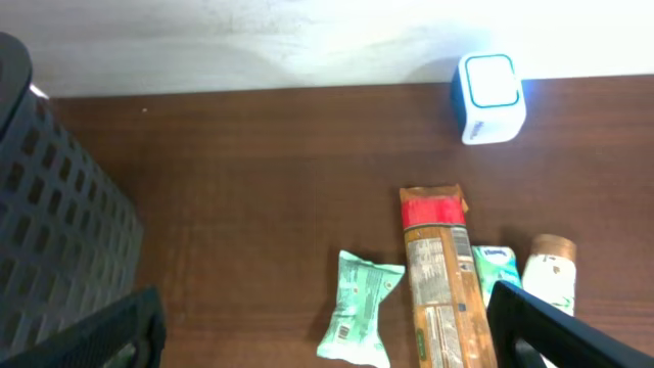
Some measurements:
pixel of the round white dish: no round white dish visible
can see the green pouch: YES
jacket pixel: not in the image
